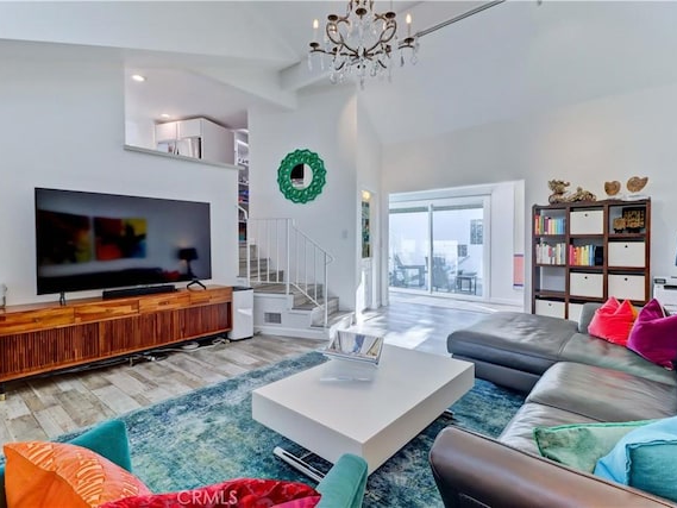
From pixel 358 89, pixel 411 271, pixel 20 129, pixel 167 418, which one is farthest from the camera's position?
pixel 411 271

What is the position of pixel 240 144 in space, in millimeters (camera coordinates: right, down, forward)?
(-1999, -2236, 7102)

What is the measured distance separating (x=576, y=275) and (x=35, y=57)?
6181 millimetres

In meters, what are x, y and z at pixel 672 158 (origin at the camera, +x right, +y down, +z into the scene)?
(3.70, -1.05, 3.83)

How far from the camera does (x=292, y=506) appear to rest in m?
0.61

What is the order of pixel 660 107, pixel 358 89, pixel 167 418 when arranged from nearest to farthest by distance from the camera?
1. pixel 167 418
2. pixel 660 107
3. pixel 358 89

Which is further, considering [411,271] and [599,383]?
[411,271]

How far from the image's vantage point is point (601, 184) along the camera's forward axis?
4.26 meters

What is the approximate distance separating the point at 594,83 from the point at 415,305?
13.5ft

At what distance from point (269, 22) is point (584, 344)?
468 cm

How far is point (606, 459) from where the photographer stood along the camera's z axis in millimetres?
902

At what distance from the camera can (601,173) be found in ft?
14.0

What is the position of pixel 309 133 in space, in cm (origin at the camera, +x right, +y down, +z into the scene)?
(-45, -189, 545)

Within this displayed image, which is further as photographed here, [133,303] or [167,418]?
[133,303]

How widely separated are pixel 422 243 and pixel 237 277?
4.58m

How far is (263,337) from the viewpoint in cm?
436

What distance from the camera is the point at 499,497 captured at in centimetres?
87

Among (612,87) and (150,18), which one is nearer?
(150,18)

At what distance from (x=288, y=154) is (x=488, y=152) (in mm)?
3063

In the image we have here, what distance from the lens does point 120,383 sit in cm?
296

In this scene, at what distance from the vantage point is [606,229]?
4074 millimetres

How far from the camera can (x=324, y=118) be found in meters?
5.36

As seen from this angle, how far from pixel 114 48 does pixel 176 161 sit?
126cm
